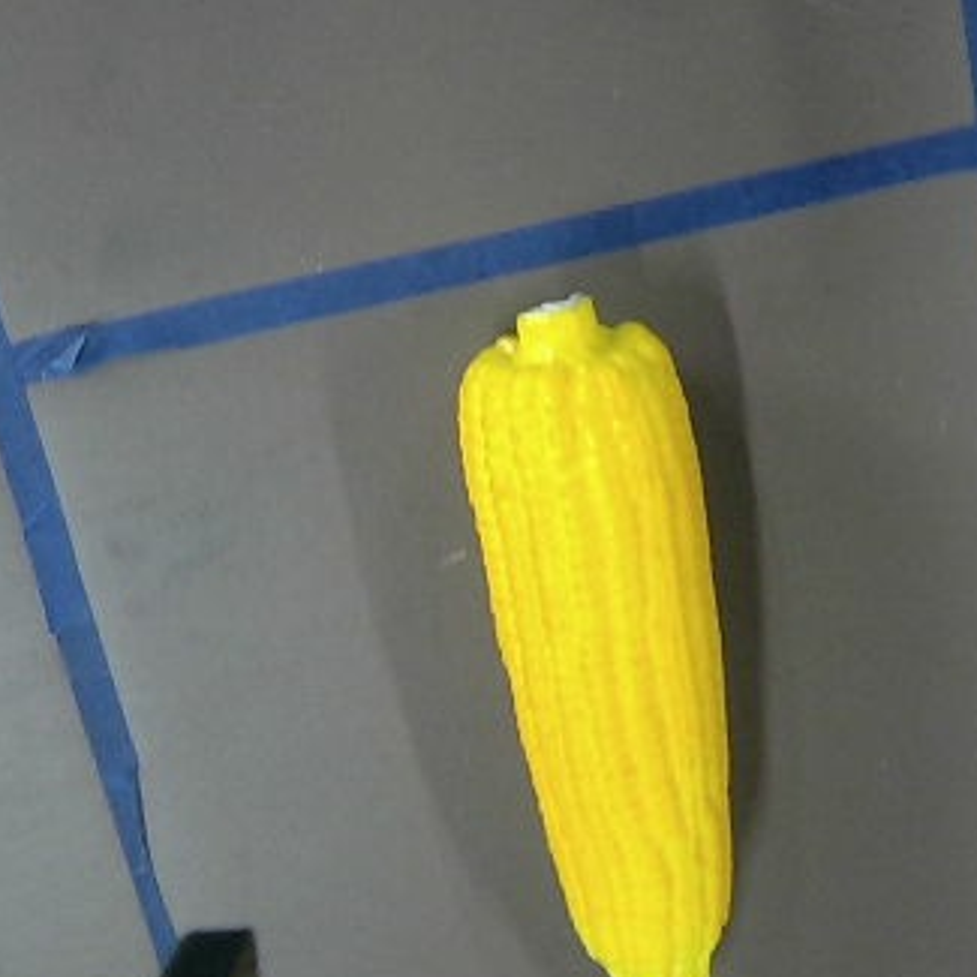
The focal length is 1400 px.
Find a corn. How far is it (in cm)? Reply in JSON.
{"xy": [596, 683], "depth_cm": 29.9}
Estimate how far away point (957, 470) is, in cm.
34.4
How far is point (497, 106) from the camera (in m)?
0.309
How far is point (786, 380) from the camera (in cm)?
33.3
